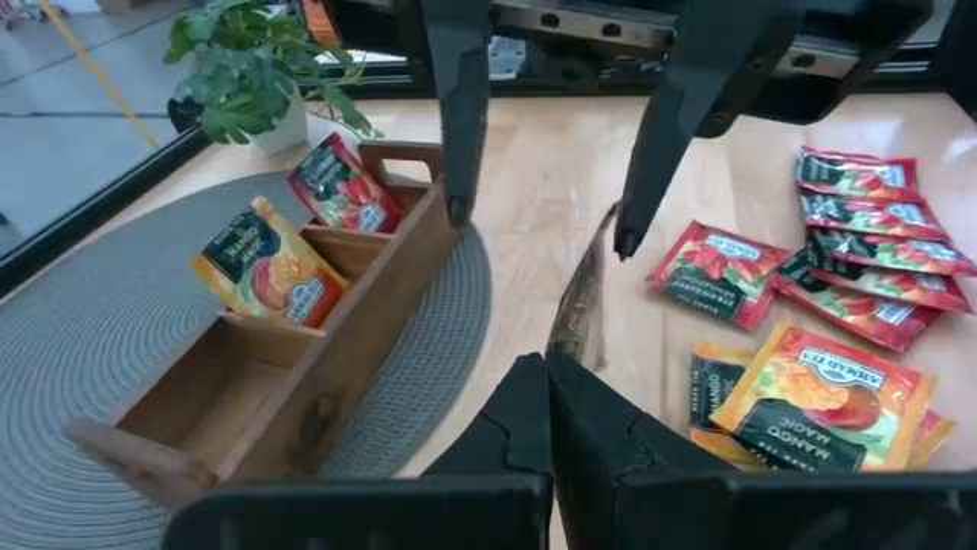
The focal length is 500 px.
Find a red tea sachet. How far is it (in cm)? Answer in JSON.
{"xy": [718, 266], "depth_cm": 30.1}
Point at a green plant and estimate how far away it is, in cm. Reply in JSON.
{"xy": [246, 37], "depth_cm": 45.5}
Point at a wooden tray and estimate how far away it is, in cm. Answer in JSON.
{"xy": [225, 414], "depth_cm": 26.4}
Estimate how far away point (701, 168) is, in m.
0.395
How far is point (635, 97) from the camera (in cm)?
50.9
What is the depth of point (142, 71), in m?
3.757
